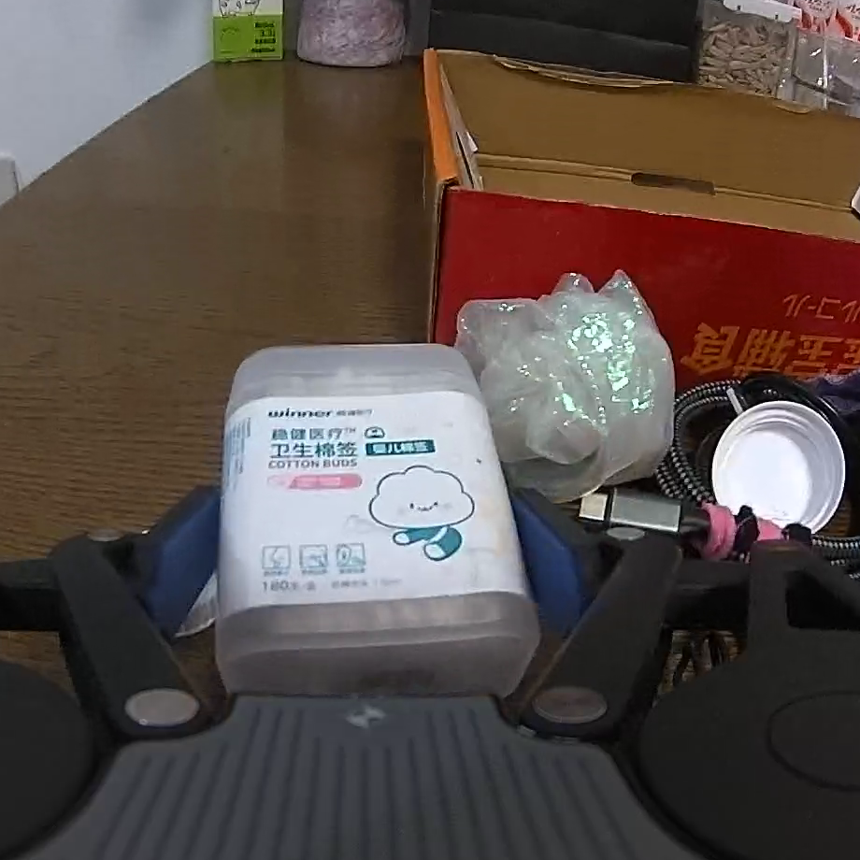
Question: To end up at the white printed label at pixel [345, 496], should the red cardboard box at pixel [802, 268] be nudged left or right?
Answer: left

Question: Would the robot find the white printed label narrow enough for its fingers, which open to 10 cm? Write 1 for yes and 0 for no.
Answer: 1

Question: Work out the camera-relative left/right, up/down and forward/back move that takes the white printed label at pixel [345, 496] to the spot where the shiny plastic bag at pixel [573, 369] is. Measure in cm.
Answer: 5.4 to the right, 2.4 up, 2.6 forward

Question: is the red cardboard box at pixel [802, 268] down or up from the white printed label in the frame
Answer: up

